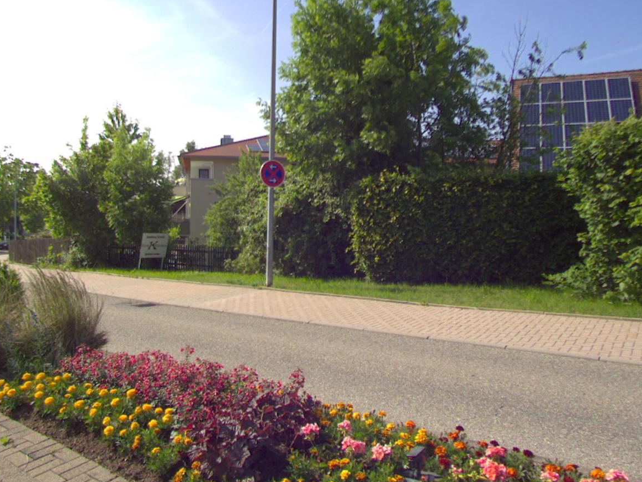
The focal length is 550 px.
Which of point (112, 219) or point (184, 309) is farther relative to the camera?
point (112, 219)

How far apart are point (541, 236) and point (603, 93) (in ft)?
71.6

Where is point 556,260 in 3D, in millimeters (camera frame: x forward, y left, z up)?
(11377, -4584, -362)

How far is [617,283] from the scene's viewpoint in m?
9.59

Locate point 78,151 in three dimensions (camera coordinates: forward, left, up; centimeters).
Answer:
(1982, 912, 325)

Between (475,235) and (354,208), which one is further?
(354,208)

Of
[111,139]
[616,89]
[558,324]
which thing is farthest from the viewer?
[616,89]

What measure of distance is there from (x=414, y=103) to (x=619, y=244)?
5.44m

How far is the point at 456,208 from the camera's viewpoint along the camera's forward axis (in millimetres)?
11463

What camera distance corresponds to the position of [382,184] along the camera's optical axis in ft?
39.6

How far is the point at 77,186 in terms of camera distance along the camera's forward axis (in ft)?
62.4

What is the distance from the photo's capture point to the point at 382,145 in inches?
479

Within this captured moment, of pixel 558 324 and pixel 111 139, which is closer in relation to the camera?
pixel 558 324

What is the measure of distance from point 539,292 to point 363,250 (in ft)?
11.7

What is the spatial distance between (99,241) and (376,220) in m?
12.2

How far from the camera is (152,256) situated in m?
17.4

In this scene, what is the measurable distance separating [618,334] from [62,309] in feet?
31.4

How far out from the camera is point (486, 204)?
11364 millimetres

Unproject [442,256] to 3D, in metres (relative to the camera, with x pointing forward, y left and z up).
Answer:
(11.72, -2.48, -0.31)

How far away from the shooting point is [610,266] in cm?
946

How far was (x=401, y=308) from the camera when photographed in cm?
1012

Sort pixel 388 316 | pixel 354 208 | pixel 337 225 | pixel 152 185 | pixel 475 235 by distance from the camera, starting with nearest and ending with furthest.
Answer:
pixel 388 316
pixel 475 235
pixel 354 208
pixel 337 225
pixel 152 185

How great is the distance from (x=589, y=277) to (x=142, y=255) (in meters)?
14.3
